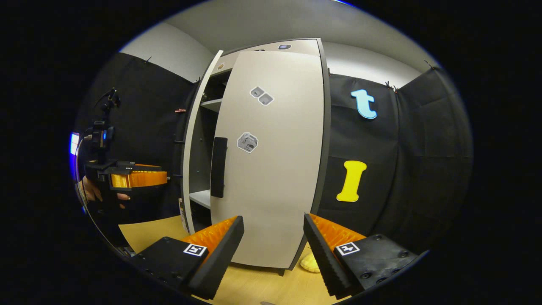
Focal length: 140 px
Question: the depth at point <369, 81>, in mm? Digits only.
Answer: 705

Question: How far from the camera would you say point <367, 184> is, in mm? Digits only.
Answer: 711

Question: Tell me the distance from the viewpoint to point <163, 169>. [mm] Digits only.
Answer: 928

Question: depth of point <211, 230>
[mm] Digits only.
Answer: 99

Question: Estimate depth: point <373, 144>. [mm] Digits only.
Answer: 707

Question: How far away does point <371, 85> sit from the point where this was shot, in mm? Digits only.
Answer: 702

